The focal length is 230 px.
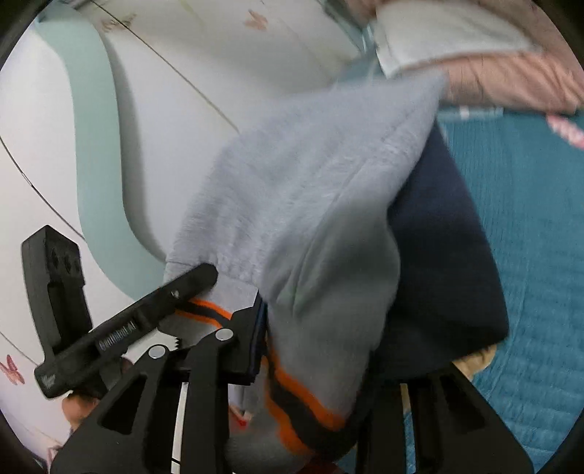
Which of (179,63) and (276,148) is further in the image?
(179,63)

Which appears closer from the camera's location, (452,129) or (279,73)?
(452,129)

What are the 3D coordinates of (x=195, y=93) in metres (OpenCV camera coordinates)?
(-0.214, -0.328, 0.393)

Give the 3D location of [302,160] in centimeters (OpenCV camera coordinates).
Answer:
(0.7, -4.9, 13.4)

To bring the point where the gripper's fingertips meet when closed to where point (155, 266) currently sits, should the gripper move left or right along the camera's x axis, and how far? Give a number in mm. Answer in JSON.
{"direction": "left", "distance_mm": 270}

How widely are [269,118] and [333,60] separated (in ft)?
2.452

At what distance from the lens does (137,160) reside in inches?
13.68

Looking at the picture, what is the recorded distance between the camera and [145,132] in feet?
1.139

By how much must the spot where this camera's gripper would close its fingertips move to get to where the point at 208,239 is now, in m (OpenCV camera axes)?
(-0.062, -0.037, 0.028)

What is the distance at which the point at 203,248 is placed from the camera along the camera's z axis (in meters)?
0.157

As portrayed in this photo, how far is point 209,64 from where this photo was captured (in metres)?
0.395

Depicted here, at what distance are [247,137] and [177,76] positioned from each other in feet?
1.314

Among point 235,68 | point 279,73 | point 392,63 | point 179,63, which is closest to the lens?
point 392,63

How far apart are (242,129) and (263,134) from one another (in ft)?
1.226

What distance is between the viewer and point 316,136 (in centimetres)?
13.5

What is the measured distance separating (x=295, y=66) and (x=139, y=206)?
587 mm

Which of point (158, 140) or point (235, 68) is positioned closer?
point (158, 140)

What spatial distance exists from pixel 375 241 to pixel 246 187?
0.106 m

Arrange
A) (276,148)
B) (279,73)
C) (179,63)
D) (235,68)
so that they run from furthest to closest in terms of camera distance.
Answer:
(279,73) > (235,68) > (179,63) > (276,148)

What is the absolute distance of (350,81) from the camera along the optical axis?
460 mm

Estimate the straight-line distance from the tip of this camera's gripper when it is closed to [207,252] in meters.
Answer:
0.072

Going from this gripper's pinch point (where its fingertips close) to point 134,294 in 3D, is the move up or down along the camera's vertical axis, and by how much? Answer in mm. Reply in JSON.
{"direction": "down", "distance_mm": 70}

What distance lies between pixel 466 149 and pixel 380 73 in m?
0.297

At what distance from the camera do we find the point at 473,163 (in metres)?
0.231

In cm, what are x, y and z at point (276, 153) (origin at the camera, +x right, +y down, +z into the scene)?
(-1.0, -6.1, 15.1)

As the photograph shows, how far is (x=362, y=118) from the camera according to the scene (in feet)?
0.384

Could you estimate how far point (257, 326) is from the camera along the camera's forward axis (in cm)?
8.6
